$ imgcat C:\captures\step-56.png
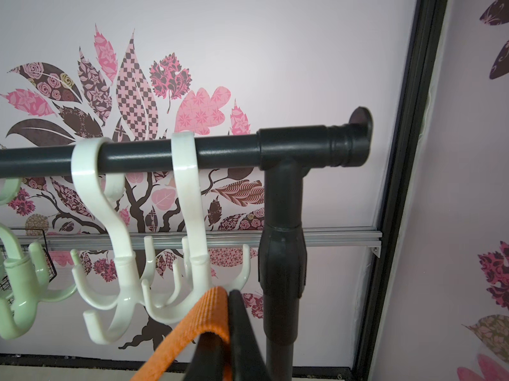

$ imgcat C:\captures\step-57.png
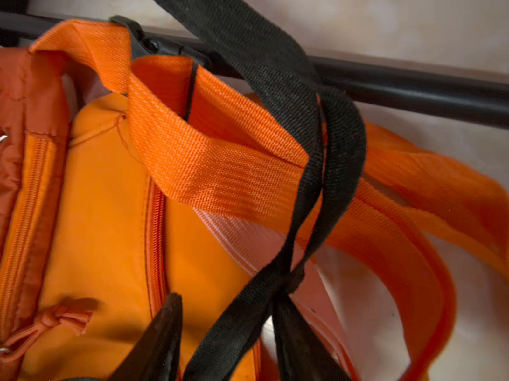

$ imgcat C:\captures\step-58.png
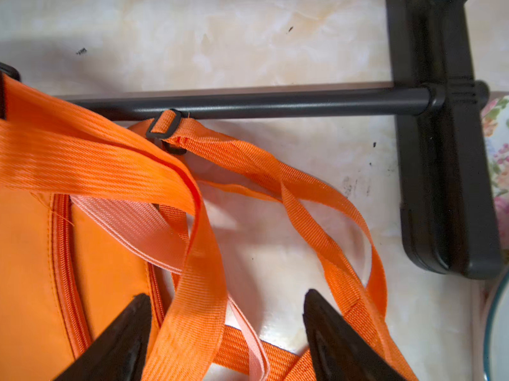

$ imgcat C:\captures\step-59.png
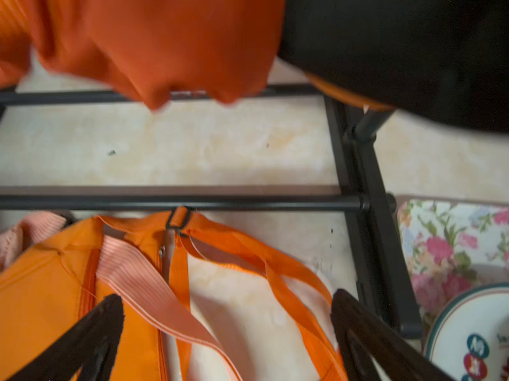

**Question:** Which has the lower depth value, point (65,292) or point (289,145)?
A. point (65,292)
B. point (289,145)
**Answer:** A

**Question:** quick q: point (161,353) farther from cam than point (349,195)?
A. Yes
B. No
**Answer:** B

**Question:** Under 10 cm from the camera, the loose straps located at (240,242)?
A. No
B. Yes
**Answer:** A

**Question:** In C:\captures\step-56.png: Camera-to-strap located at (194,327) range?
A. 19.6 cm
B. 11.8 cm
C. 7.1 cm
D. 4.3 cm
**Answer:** C

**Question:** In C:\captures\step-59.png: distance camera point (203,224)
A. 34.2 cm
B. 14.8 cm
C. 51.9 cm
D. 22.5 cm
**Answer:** D

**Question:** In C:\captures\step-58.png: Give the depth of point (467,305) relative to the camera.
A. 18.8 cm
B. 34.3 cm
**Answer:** A

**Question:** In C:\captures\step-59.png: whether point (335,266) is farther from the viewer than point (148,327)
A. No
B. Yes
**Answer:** B

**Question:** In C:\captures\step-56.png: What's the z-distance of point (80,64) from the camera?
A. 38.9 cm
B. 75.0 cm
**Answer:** A

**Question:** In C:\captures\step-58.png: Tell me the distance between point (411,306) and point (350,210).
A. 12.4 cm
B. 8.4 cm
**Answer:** B

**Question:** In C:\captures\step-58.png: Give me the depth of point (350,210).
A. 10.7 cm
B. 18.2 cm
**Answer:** B

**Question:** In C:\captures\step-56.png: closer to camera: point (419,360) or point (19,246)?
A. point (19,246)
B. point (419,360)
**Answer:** A

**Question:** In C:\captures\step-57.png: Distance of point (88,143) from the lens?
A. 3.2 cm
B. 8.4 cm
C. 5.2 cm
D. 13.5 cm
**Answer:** D

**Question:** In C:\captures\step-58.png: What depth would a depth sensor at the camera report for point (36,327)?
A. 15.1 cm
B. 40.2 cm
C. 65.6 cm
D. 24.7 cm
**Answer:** A

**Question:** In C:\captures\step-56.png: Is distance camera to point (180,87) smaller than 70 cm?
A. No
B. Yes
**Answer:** B

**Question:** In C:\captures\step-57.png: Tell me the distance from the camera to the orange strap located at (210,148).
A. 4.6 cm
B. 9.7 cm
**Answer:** B

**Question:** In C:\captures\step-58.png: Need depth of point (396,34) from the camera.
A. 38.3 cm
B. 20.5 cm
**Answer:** B

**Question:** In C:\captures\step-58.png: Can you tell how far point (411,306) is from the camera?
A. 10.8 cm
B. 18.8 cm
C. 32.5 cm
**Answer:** B

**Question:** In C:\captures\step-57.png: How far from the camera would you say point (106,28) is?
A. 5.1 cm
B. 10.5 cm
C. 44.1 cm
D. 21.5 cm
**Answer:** B

